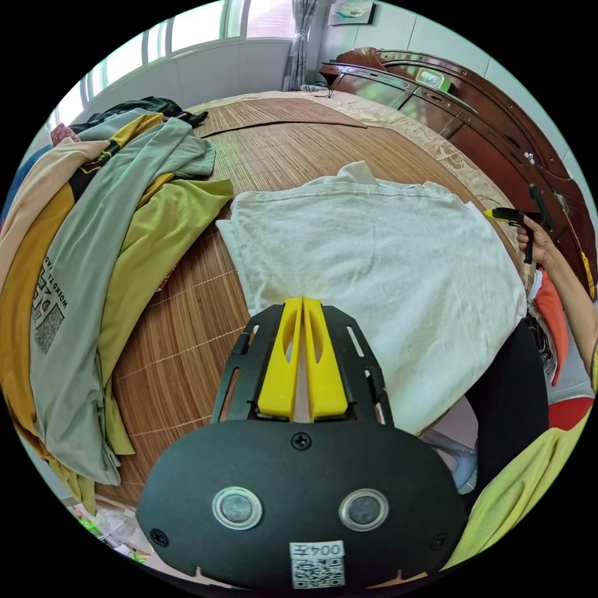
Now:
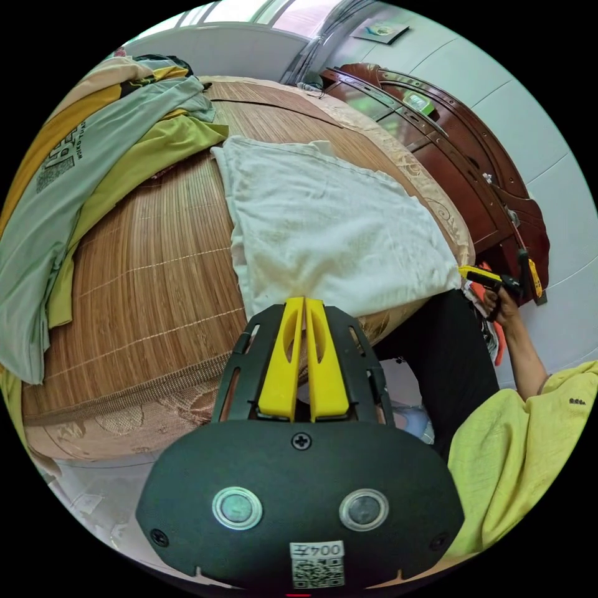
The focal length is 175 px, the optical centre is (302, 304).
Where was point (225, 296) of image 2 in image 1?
hidden
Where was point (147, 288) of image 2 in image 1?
hidden
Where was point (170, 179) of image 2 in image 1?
[178, 285]
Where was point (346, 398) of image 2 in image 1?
on the gripper
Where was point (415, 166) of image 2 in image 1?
[456, 156]
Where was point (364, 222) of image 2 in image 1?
[429, 288]
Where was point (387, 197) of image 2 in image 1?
[446, 221]
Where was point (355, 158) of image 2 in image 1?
[395, 169]
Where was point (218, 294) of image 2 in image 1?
hidden
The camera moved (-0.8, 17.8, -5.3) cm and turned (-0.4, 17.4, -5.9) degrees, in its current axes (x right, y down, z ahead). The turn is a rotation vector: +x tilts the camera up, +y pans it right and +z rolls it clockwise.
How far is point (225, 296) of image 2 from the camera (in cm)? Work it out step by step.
Match in image 1: hidden, so can't triangulate
Depth ~ 20.2 cm
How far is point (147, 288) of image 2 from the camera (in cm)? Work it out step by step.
Match in image 1: hidden, so can't triangulate
Depth ~ 16.2 cm
